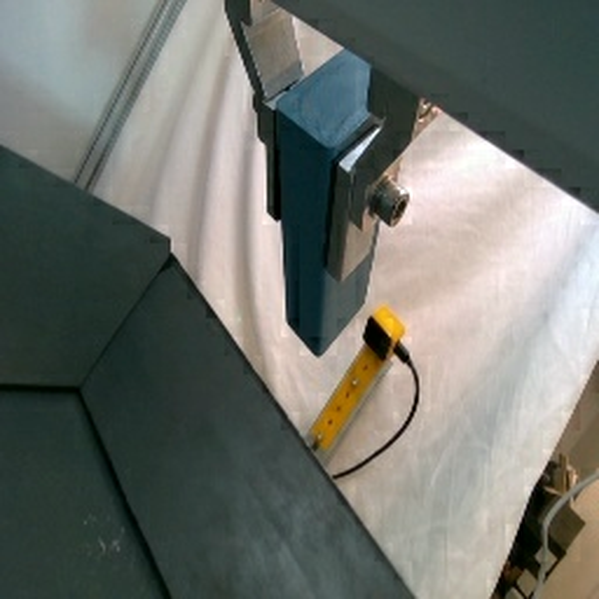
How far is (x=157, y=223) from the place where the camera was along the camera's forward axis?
0.797 metres

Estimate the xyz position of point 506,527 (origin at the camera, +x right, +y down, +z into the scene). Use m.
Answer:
(0.236, 0.187, 0.400)

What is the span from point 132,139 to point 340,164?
0.912 m

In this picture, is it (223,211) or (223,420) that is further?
(223,211)

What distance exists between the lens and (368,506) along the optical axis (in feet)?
1.706

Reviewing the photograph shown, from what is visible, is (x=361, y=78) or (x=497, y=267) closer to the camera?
(x=361, y=78)

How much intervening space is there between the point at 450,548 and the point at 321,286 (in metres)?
0.395

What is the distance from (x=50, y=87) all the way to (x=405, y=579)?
1001 millimetres

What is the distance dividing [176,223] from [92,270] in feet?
0.919

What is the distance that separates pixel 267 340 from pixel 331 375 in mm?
123

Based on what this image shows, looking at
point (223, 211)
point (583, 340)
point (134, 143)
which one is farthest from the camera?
point (134, 143)

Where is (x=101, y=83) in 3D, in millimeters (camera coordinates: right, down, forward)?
(-467, -403, 889)

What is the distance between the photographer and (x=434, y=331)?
0.547 m

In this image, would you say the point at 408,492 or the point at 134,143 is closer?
the point at 408,492

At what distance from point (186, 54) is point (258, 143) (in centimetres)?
28.6

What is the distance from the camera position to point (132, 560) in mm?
390

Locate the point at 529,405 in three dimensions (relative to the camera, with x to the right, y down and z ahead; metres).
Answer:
(0.280, 0.092, 0.428)

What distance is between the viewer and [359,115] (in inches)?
4.46

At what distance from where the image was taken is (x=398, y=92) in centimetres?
8.3

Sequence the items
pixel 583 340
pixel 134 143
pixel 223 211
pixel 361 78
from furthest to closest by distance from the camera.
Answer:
pixel 134 143 → pixel 223 211 → pixel 583 340 → pixel 361 78

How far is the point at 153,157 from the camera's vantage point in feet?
2.794

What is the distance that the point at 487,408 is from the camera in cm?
45.2

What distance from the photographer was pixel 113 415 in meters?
0.478
